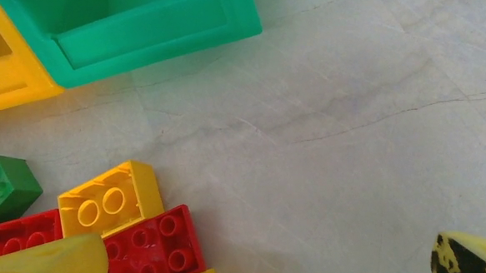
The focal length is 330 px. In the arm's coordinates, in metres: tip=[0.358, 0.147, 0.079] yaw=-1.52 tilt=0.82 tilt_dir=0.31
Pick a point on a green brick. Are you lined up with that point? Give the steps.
Green brick: at (21, 188)
Going straight down, the gripper lands at: (305, 244)
Gap right in the image ≈ -0.168 m
Gap up in the image ≈ 0.032 m
Image right, in the arm's axes = (cos(yaw), sin(yaw)) = (cos(-1.52), sin(-1.52)) = (0.051, -0.999)
Image up, in the arm's axes = (-sin(yaw), cos(yaw)) = (0.999, 0.051)
Move = gap right × image right + gap up × image up = -0.168 × (0.051, -0.999) + 0.032 × (0.999, 0.051) = (0.023, 0.169) m
Target = tip + move = (0.358, 0.147) + (0.023, 0.169) = (0.381, 0.316) m
Distance to move = √(0.023² + 0.169²) = 0.171 m
Lined up (within 0.02 m)? 0.171 ≥ 0.02, so no
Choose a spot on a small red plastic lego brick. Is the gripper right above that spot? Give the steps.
Small red plastic lego brick: at (156, 252)
Going straight down, the gripper lands at: (305, 244)
Gap right in the image ≈ -0.068 m
Gap up in the image ≈ -0.004 m
Image right, in the arm's axes = (cos(yaw), sin(yaw)) = (cos(-1.52), sin(-1.52)) = (0.051, -0.999)
Image up, in the arm's axes = (-sin(yaw), cos(yaw)) = (0.999, 0.051)
Move = gap right × image right + gap up × image up = -0.068 × (0.051, -0.999) + (-0.004) × (0.999, 0.051) = (-0.007, 0.068) m
Target = tip + move = (0.358, 0.147) + (-0.007, 0.068) = (0.351, 0.215) m
Distance to move = √((-0.007)² + 0.068²) = 0.068 m
Lined up (within 0.02 m)? 0.068 ≥ 0.02, so no
